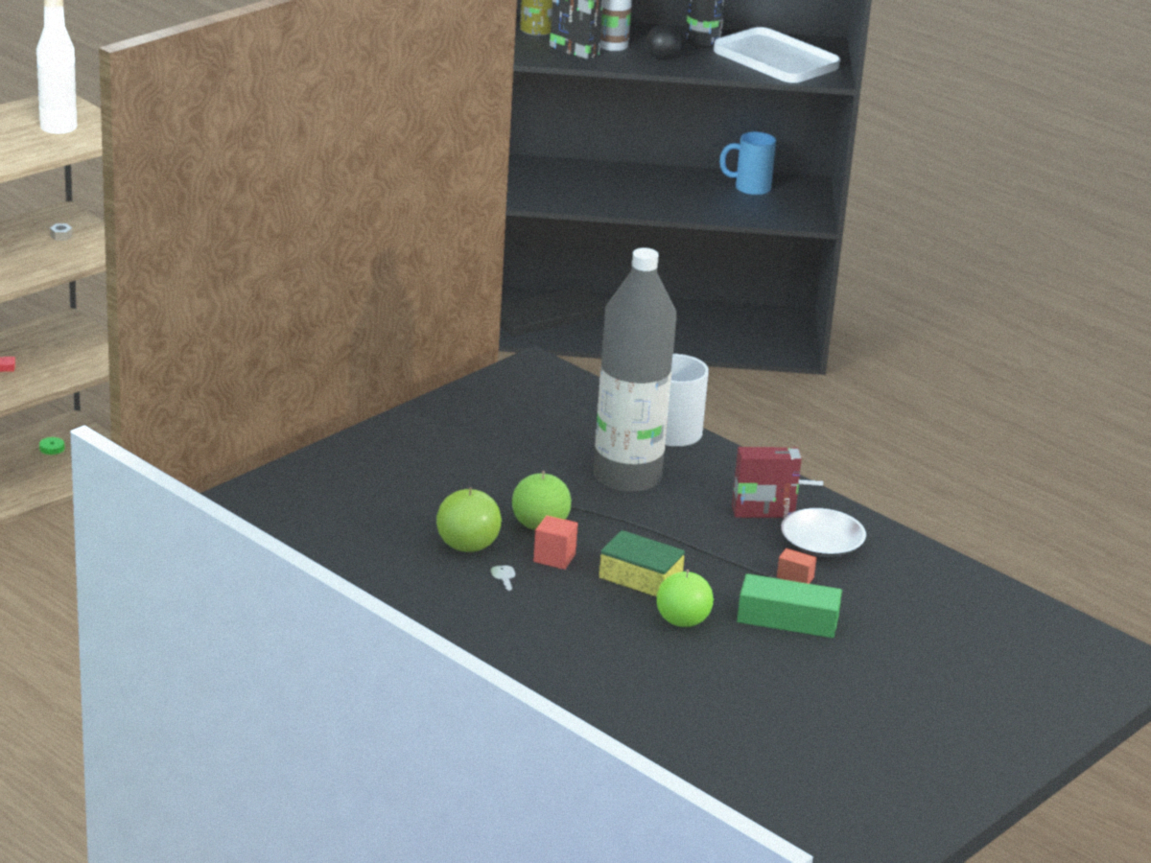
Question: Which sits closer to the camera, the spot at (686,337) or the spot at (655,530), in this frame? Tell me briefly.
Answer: The nearer one is the spot at (655,530).

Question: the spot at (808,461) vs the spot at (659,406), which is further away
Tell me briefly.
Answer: The spot at (808,461), by depth.

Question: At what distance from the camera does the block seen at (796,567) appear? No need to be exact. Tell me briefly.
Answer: Estimated at 3.1 meters.

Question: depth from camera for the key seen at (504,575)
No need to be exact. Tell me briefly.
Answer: Roughly 3.1 meters from the viewpoint.

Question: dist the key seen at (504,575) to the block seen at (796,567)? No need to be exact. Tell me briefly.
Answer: Best guess: 0.3 meters.

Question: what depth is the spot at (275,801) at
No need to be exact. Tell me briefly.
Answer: About 3.0 meters from the camera.

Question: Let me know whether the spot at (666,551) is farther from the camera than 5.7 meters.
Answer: no

